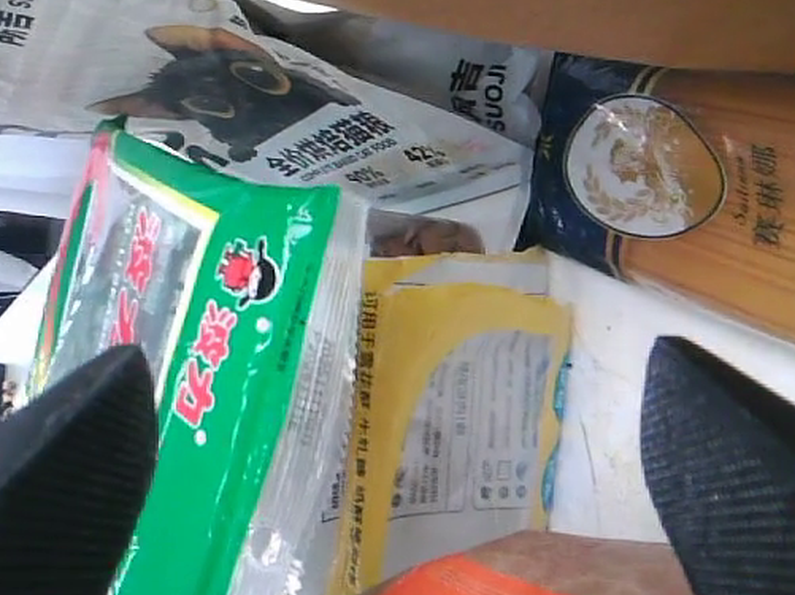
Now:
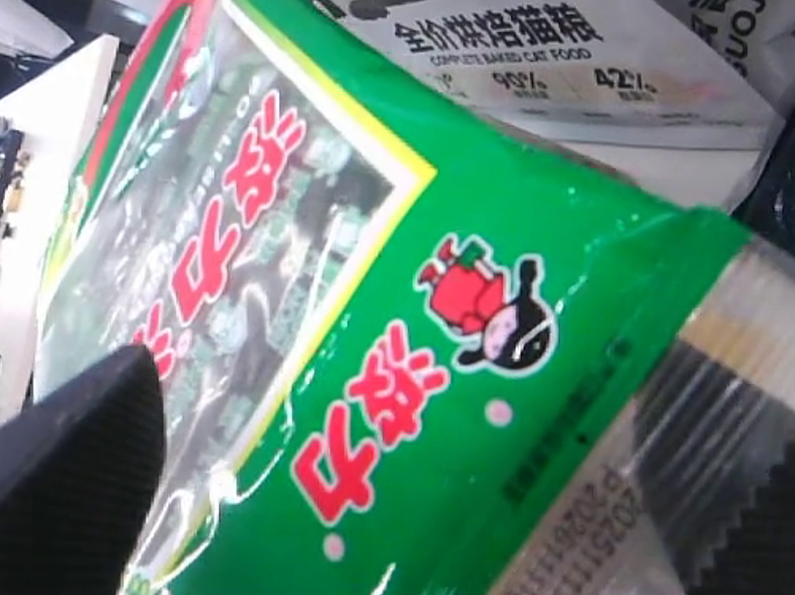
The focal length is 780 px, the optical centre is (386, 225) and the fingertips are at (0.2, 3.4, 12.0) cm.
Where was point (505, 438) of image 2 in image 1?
[268, 337]
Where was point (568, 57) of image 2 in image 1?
[384, 147]
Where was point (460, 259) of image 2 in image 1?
[233, 253]
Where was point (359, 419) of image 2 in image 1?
[201, 361]
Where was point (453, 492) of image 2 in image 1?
[251, 379]
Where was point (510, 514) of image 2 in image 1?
[281, 378]
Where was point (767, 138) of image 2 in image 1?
[529, 167]
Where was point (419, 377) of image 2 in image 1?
[224, 323]
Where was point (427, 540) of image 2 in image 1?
[244, 408]
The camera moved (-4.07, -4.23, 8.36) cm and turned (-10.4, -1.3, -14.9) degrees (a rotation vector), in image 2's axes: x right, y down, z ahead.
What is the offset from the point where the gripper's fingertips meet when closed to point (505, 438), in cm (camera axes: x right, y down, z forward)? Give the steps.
Same point in image 1: (268, 337)
Lens distortion: small
Without the rotation = (268, 337) rotated by (10.4, 1.3, 14.9) degrees = (280, 165)
Disparity in y = 165 - 438 = -273 px
Pixels from centre = 165 - 225 = -60 px
Depth = (focal length * move down - pixels from centre * move ahead) / disparity = (780 * (-4.23) - (-60) * 8.36) / (-273) = (-3299.4 - (-501.6)) / (-273) = -2797.8 / (-273) = 10.2 cm
Right of the camera = (x - centre x) * depth / focal length = (505 - 386) * 10.2 / 780 = 1.6 cm
Down from the camera = (y - centre y) * depth / focal length = (438 - 225) * 10.2 / 780 = 2.8 cm
Offset = (right, down, depth) - fingertips = (1.6, 2.8, 10.2) - (0.2, 3.4, 12.0) = (1.4, -0.6, -1.8) cm
Between the fingers? maybe
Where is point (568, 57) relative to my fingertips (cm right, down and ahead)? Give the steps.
Same point in image 1: (384, 147)
Lens distortion: small
Without the rotation = (384, 147) rotated by (10.4, 1.3, 14.9) degrees = (441, 6)
Disparity in x = 441 - 568 = -127 px
Pixels from centre = 441 - 386 = 55 px
Depth = (focal length * move right - pixels from centre * move ahead) / disparity = (780 * (-4.07) - 55 * 8.36) / (-127) = (-3174.6 - 459.8) / (-127) = -3634.4 / (-127) = 28.6 cm
Right of the camera = (x - centre x) * depth / focal length = (568 - 386) * 28.6 / 780 = 6.7 cm
Down from the camera = (y - centre y) * depth / focal length = (57 - 225) * 28.6 / 780 = -6.2 cm
Offset = (right, down, depth) - fingertips = (6.7, -6.2, 28.6) - (0.2, 3.4, 12.0) = (6.5, -9.6, 16.6) cm
Between the fingers? no
